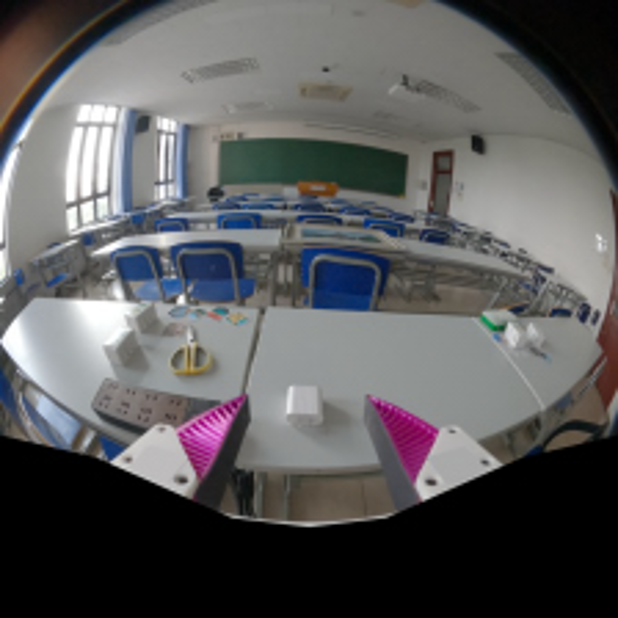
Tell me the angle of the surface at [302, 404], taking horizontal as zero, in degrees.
6 degrees
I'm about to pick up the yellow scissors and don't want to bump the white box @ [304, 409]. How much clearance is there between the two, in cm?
15.3 cm
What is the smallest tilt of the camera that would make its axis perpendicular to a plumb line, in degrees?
30 degrees
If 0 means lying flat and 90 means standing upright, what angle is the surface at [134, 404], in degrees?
1 degree
